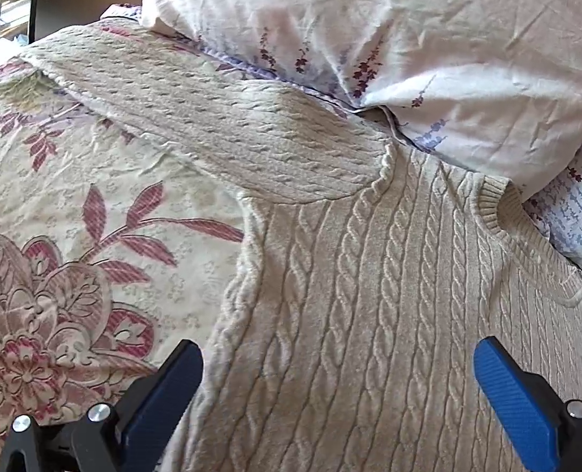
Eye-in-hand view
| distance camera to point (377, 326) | 7 inches |
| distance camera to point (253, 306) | 6 inches |
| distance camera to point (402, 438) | 5 inches |
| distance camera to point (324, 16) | 9 inches |
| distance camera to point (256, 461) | 4 inches |
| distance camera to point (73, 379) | 4 inches |
